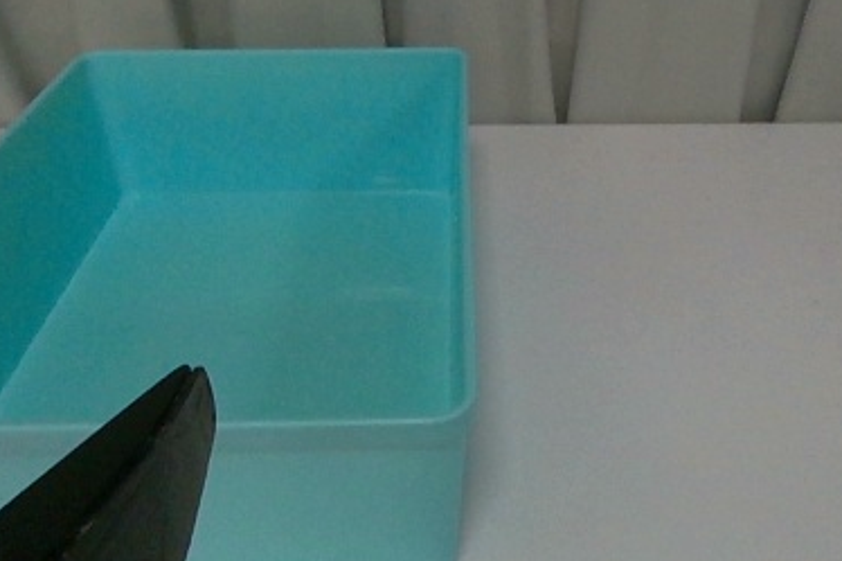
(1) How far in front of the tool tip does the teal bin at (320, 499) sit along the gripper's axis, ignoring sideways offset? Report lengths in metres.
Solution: 0.132 m.
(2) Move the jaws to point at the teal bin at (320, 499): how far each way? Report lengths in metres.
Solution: Left by 0.062 m / down by 0.174 m.
